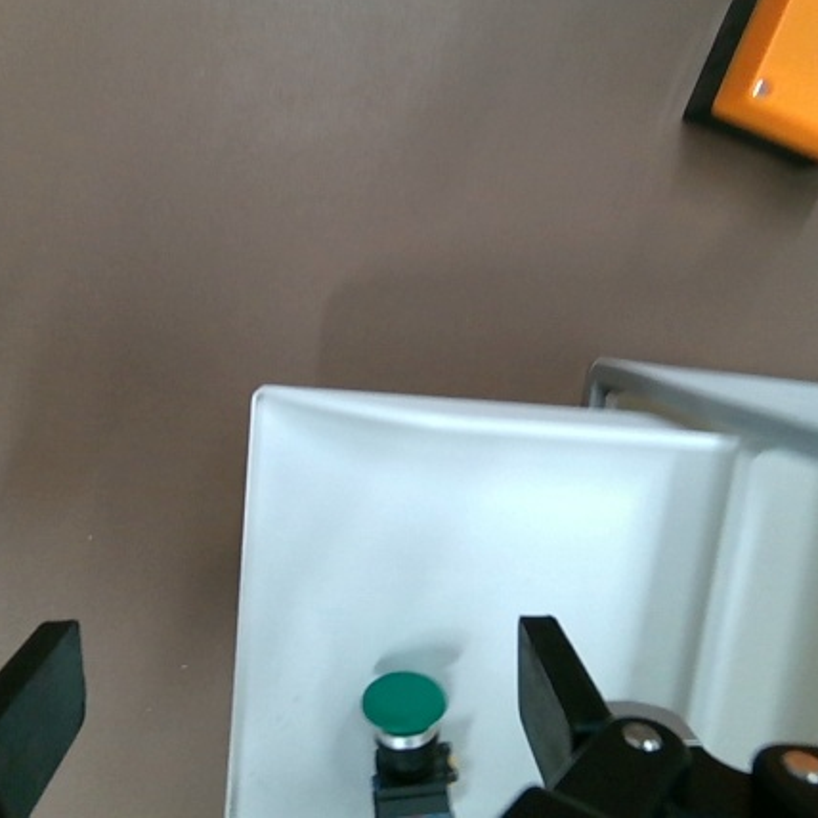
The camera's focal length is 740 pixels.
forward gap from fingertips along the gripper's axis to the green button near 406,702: 0.160 m
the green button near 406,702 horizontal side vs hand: right
